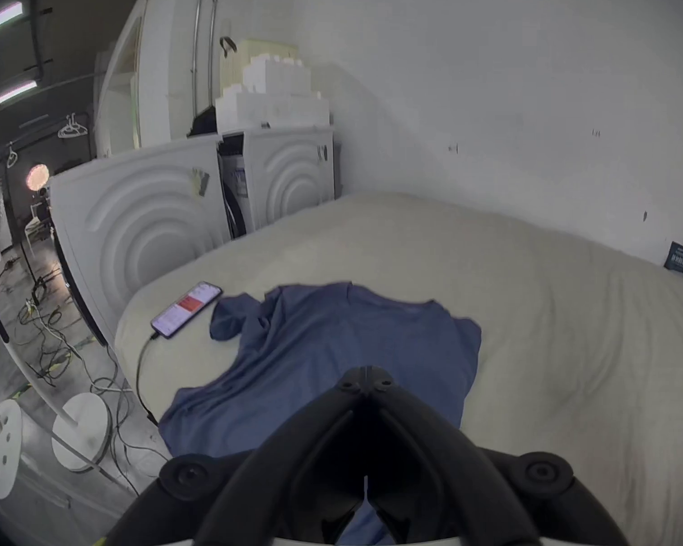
<question>Range to the point at <570, 127>?</question>
<answer>25.5 in</answer>
<question>Range to the point at <567, 186>?</question>
<answer>29.9 in</answer>
<question>Range to the point at <536, 140>?</question>
<answer>30.2 in</answer>
<question>Range to the point at <198, 159>?</question>
<answer>27.1 in</answer>
<question>Range to the point at <520, 196>?</question>
<answer>36.0 in</answer>
